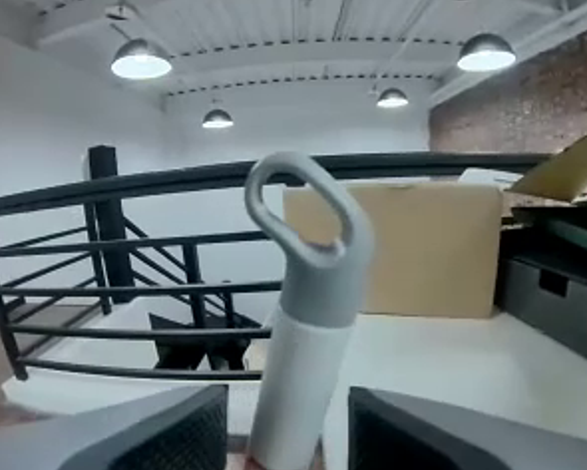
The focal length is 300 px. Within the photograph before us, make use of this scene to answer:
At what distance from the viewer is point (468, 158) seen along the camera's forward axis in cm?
90.8

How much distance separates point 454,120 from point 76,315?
6233 mm

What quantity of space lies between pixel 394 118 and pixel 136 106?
5.102 metres

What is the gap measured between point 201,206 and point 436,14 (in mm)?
5274

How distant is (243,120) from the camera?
596.7 centimetres

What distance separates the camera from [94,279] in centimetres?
186.3

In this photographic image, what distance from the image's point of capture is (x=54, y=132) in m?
2.831

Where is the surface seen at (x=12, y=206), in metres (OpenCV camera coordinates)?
(-1.140, -0.121, 0.954)

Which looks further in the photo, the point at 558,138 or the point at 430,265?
the point at 558,138

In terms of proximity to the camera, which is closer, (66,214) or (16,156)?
(16,156)

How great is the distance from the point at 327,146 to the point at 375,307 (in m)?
6.104

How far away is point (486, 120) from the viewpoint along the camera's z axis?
13.546ft

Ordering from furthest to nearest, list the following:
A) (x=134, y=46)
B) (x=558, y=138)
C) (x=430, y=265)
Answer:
(x=558, y=138)
(x=134, y=46)
(x=430, y=265)

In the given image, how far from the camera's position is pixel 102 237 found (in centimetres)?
200.0

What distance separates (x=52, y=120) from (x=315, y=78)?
15.829ft

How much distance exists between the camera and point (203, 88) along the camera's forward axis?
19.004ft

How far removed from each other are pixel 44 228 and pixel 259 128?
4.402 m

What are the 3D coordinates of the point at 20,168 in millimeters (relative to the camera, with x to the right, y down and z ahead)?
(-2747, -683, 2375)

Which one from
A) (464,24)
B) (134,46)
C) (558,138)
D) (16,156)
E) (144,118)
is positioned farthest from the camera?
(144,118)

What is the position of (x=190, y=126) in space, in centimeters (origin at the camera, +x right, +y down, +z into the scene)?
(-218.2, -230.0, 597.4)

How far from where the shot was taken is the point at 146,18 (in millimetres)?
2905

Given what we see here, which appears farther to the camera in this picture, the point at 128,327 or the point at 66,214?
the point at 66,214

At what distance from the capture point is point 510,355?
0.702 feet
